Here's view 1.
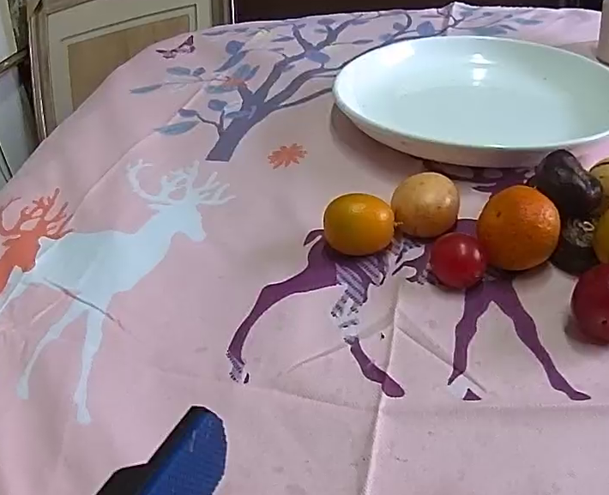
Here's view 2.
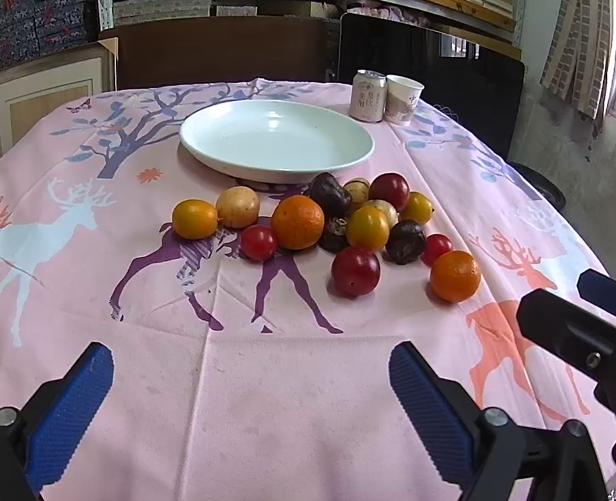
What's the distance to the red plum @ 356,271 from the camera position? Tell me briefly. Roughly 0.252 metres.
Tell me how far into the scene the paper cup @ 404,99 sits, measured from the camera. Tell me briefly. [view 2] That's 0.561 metres.
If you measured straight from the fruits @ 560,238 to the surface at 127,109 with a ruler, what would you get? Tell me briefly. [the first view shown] Approximately 0.464 metres.
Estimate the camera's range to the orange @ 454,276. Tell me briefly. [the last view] Its depth is about 0.261 metres.
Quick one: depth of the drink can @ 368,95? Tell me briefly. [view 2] It's about 0.556 metres away.
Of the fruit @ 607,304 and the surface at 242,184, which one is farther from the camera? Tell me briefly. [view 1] My answer is the surface at 242,184.
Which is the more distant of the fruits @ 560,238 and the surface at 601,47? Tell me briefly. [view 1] Farther: the surface at 601,47
